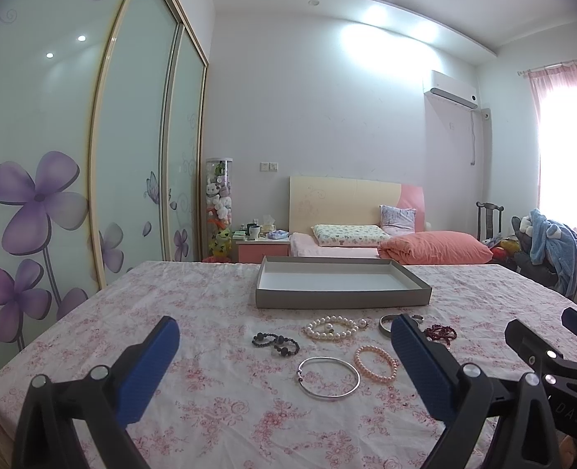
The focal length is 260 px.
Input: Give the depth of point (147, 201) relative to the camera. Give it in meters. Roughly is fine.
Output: The camera is 1.35 meters from point (147, 201).
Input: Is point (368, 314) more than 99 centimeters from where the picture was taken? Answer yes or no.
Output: no
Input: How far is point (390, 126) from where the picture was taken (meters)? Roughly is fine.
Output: Around 2.45 meters.
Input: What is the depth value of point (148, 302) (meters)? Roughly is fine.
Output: It's about 0.40 meters away.
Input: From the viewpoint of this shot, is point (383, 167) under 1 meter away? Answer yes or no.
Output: no
